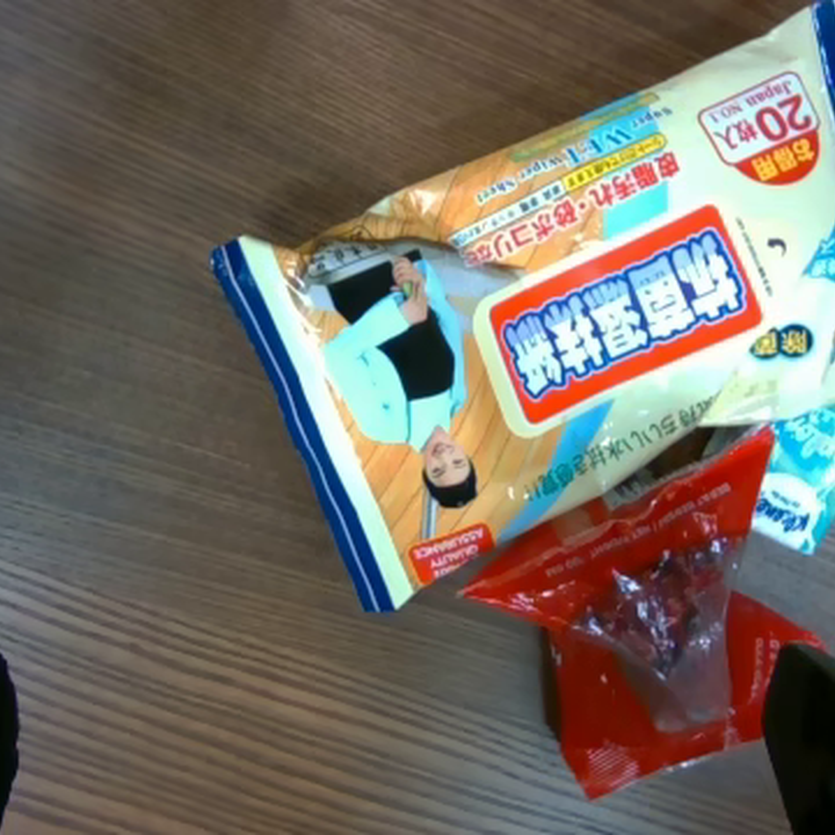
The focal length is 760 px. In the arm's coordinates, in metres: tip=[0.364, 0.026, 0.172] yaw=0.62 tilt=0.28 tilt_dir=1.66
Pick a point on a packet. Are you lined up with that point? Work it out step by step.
Packet: pixel (536, 316)
Spot straight below the gripper: (320, 426)
Gap right in the picture ≈ 0.072 m
Gap up in the picture ≈ 0.035 m
Picture right, in the arm's axes = (cos(yaw), sin(yaw)) = (cos(0.62), sin(0.62)) = (0.814, 0.581)
Picture up, in the arm's axes = (-sin(yaw), cos(yaw)) = (-0.581, 0.814)
Move = gap right · picture right + gap up · picture up = 0.072 · (0.814, 0.581) + 0.035 · (-0.581, 0.814) = (0.038, 0.070) m
Goal = tip + move = (0.364, 0.026) + (0.038, 0.070) = (0.402, 0.096) m
Length of the move = √(0.038² + 0.070²) = 0.080 m
Lined up (within 0.02 m)? 0.080 ≥ 0.02, so no
